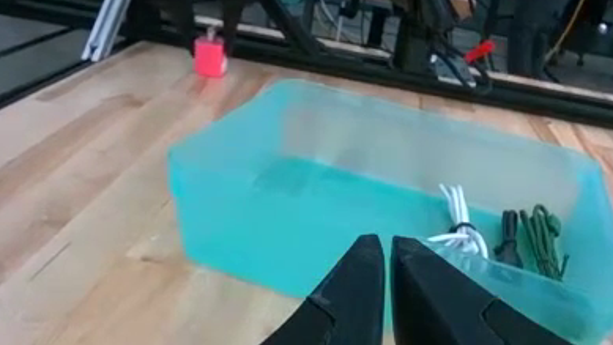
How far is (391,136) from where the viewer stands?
413 mm

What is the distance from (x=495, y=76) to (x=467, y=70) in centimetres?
7.1

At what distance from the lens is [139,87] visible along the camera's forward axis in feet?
1.80

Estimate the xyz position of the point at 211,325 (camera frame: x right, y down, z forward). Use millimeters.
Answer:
(-48, 79, 271)

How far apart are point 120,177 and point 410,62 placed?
41.2 cm

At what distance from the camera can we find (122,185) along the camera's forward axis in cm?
38.0

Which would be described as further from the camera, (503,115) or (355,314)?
(503,115)

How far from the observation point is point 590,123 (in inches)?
25.33

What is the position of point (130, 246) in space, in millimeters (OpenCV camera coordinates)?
(-106, 45, 320)

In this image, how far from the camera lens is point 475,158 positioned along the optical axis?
1.296 ft

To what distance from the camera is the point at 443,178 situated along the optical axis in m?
0.41

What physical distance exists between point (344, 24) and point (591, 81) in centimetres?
264.4

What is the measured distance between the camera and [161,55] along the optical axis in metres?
0.66

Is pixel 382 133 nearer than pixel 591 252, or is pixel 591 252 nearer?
pixel 591 252

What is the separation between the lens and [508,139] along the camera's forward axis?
382 mm

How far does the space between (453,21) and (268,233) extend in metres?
0.45

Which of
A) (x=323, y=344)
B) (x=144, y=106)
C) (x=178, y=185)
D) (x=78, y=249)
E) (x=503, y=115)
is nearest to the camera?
(x=323, y=344)

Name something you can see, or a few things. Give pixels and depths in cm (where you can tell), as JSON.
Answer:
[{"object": "white coiled cable", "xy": [459, 227]}, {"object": "green stick", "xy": [534, 240], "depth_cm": 35.2}]
